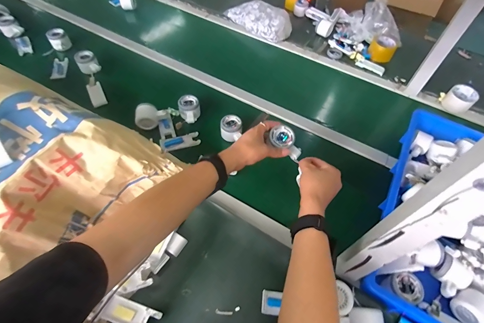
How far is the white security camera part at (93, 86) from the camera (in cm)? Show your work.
Opposite edges: (82, 50), (104, 105)
Actual size ≈ 18.9 cm
Size in the image = √((104 - 82)² + (105 - 50)²) = 59 px
Focal length ≈ 260 px
Distance = focal length × actual size / size in the image = 260 × 18.9 / 59 = 83.3 cm
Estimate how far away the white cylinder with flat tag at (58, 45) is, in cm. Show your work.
Opposite edges: (57, 27), (63, 78)
Actual size ≈ 17.8 cm
Size in the image = √((63 - 57)² + (78 - 27)²) = 51 px
Distance = focal length × actual size / size in the image = 260 × 17.8 / 51 = 90.7 cm
